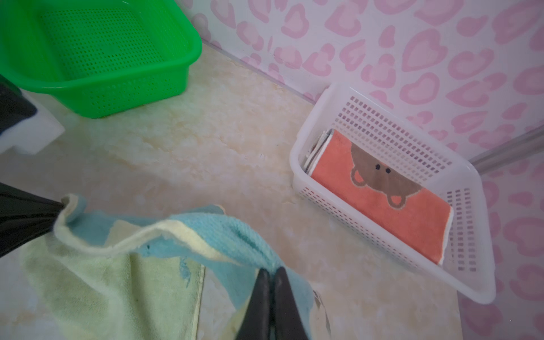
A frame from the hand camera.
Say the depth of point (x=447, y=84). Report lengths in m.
0.400
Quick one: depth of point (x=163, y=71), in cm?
30.1
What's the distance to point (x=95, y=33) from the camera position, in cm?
40.2
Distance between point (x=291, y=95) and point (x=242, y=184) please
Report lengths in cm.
27.2
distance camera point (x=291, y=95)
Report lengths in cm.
49.4
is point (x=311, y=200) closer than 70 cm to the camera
yes
